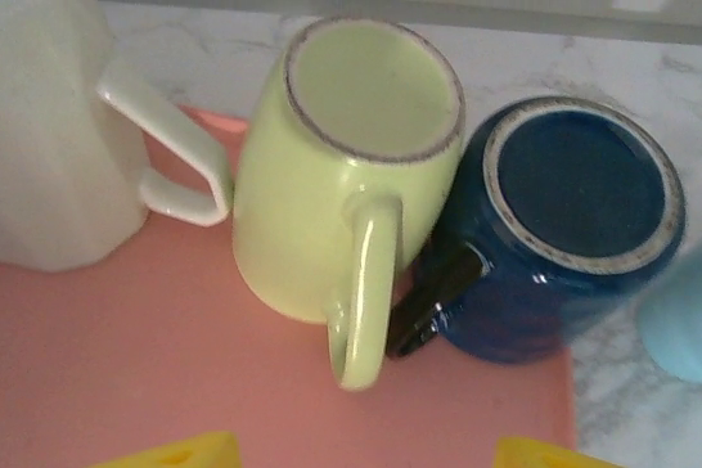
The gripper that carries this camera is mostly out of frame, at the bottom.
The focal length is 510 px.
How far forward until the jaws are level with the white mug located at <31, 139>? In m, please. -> 0.081m
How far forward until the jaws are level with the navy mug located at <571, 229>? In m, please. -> 0.090m
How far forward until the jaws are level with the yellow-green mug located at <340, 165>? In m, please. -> 0.073m
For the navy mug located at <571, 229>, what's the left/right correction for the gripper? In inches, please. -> 2.6in to the right
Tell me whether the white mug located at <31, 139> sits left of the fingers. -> yes
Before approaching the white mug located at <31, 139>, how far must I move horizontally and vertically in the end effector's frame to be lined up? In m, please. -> 0.100m to the left, then 0.043m up
